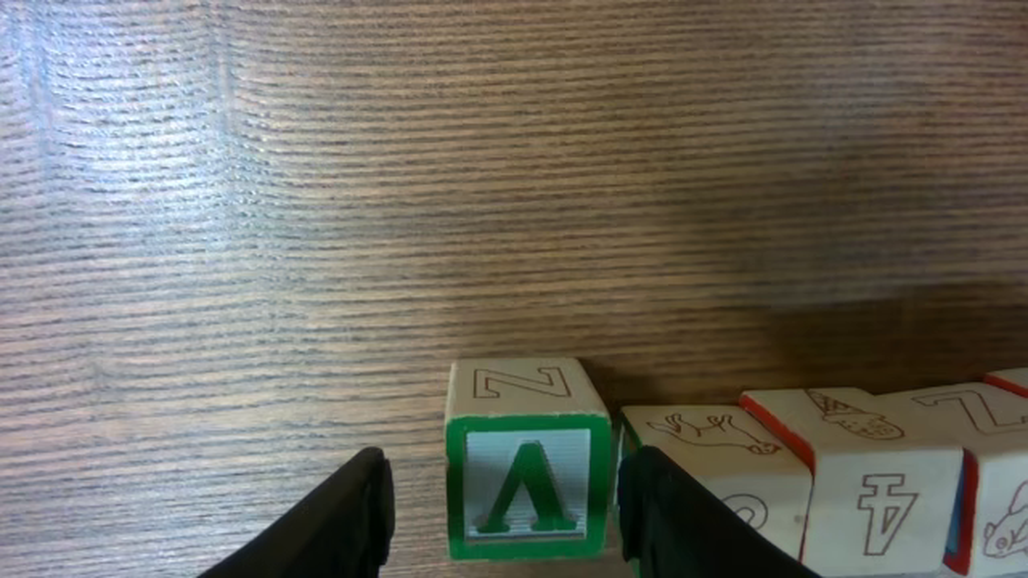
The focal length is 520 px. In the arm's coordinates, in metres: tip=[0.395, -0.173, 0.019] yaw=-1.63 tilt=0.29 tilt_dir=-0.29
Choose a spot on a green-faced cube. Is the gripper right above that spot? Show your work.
Green-faced cube: at (526, 411)
Where the gripper would land: (509, 474)
Error right in the picture ~ 0.003 m
Error up in the picture ~ 0.013 m
Picture right, in the arm's axes = (cos(yaw), sin(yaw)) = (cos(-1.63), sin(-1.63)) = (-0.059, -0.998)
Picture up, in the arm's axes = (-sin(yaw), cos(yaw)) = (0.998, -0.059)
Move = error right * picture right + error up * picture up = 0.003 * (-0.059, -0.998) + 0.013 * (0.998, -0.059) = (0.013, -0.004) m
Goal = tip + move = (0.395, -0.173) + (0.013, -0.004) = (0.408, -0.177) m
Distance to move = sqrt(0.013**2 + (-0.004)**2) = 0.014 m
Lined up (within 0.02 m)? 0.014 < 0.02, so yes
